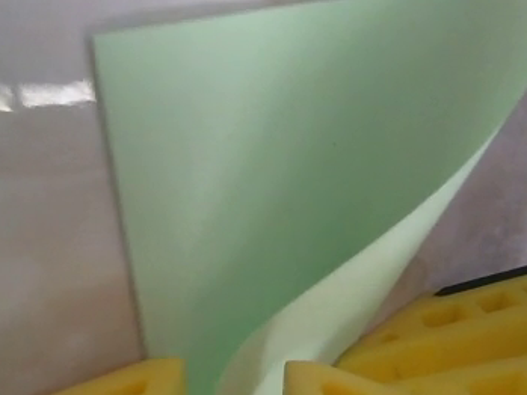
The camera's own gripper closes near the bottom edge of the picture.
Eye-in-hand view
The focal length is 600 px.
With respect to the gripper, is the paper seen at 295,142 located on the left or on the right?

right

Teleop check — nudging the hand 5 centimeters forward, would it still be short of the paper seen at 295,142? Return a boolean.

false

